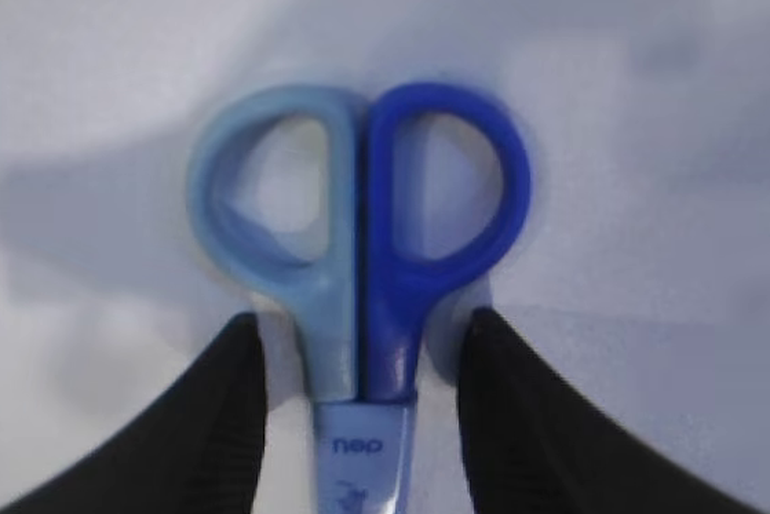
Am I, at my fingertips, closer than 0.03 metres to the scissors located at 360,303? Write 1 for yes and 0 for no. 1
